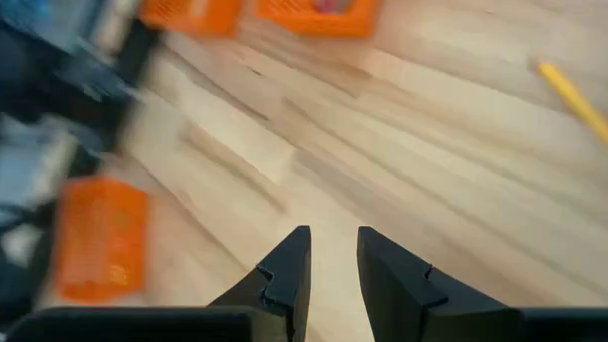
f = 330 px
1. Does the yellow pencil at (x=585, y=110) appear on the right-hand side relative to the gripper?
Yes.
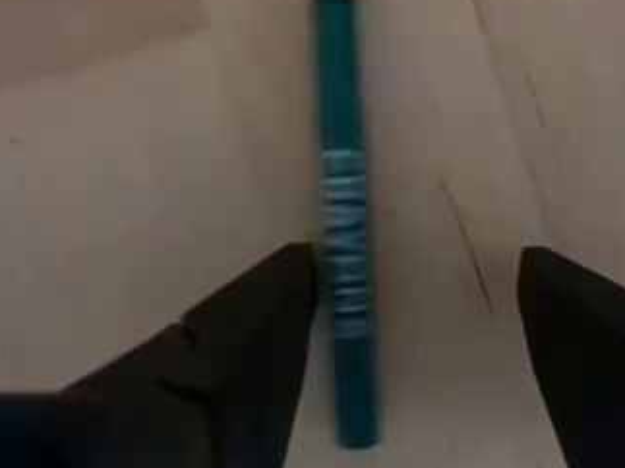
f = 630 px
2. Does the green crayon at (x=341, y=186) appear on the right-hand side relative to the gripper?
No.
